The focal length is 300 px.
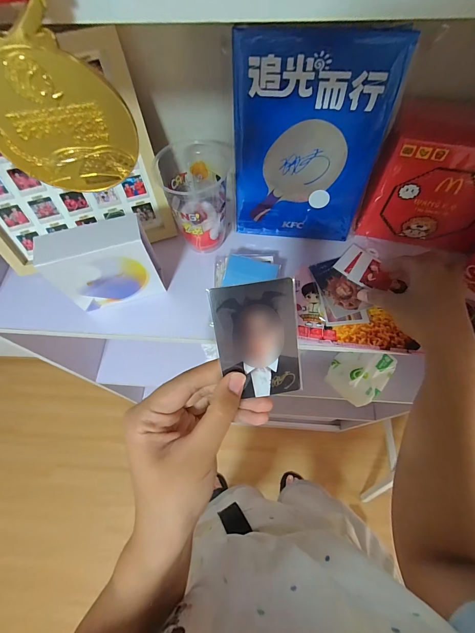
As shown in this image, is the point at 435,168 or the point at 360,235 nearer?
the point at 435,168

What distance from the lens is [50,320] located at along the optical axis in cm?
41.0

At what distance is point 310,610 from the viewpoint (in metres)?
0.240

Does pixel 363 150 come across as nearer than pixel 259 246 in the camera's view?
Yes

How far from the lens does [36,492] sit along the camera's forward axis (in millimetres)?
1775

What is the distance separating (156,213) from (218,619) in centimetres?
43.5

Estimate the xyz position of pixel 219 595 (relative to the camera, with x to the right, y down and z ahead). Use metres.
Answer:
(-0.015, 0.236, 0.254)

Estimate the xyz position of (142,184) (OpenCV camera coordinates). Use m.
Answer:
(-0.124, -0.173, 0.394)

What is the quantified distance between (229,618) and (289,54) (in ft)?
1.560

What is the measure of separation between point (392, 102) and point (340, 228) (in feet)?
0.502

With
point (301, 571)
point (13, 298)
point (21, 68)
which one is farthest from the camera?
point (13, 298)

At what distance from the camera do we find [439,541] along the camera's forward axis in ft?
0.970

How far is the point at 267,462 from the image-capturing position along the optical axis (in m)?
1.346

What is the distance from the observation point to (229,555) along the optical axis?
31.6cm

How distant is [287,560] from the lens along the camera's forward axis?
1.033 ft

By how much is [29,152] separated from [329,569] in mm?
413

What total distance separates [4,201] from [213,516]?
530 millimetres

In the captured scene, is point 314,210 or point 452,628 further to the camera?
point 314,210

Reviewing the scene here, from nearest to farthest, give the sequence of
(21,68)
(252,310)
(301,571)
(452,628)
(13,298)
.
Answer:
(21,68), (252,310), (452,628), (301,571), (13,298)

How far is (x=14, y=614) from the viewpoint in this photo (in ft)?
4.926

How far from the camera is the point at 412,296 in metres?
0.310

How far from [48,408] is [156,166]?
78.16 inches

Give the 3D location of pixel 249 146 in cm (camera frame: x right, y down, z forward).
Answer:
(1.3, -19.5, 34.5)
